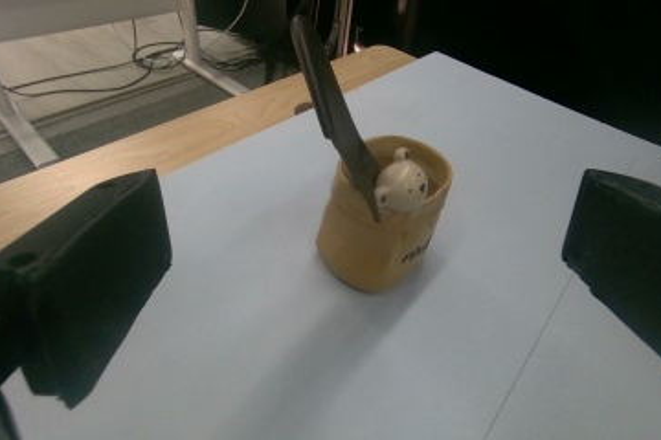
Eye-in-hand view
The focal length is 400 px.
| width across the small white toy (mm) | 26 |
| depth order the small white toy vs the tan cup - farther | tan cup |
